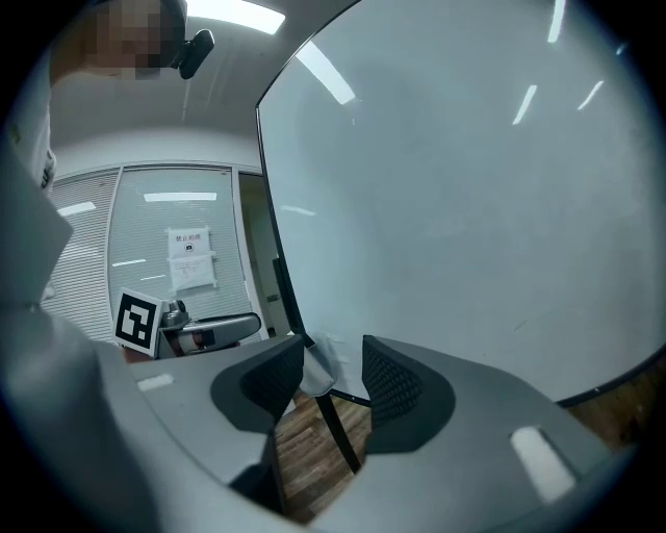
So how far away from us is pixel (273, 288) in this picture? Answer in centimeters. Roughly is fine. 172 centimeters
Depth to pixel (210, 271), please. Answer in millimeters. 1017 millimeters
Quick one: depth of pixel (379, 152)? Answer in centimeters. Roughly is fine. 17 centimeters
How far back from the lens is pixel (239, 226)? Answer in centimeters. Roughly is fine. 124 centimeters
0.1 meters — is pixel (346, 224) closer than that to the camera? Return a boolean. false
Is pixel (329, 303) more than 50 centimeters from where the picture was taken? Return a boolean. false
